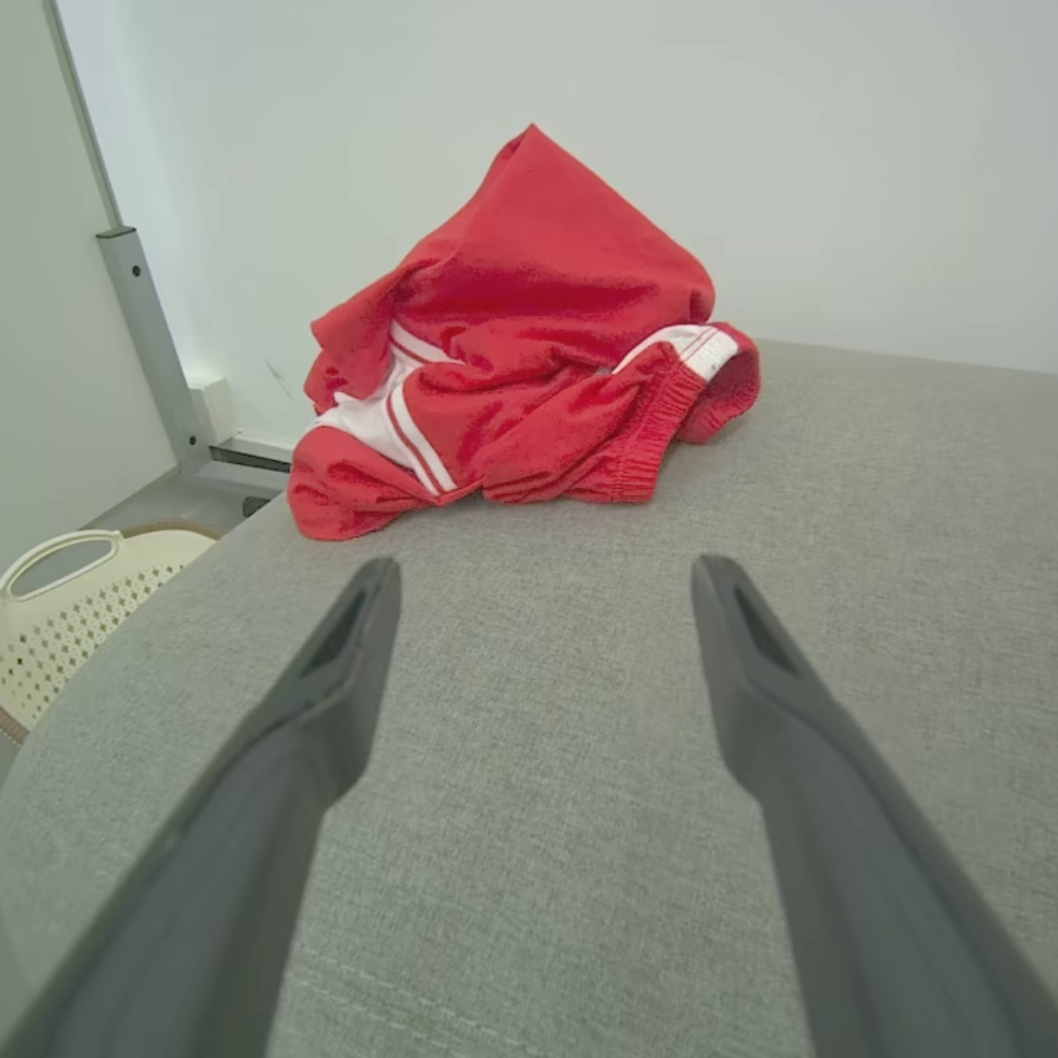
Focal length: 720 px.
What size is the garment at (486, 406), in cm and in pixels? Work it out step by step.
True span ≈ 22.6 cm
Endpoints: (343, 539), (669, 238)
Span in the image = sqrt((669 - 343)^2 + (539 - 238)^2) = 444 px
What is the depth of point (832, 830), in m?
0.07
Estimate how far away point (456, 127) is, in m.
0.70
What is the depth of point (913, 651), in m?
0.25
